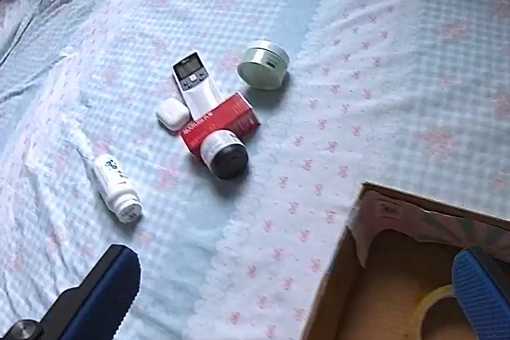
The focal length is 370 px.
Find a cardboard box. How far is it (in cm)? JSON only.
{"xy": [233, 116], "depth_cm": 50.3}
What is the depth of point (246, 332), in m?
0.39
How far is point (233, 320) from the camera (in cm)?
40.3
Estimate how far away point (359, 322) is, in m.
0.37
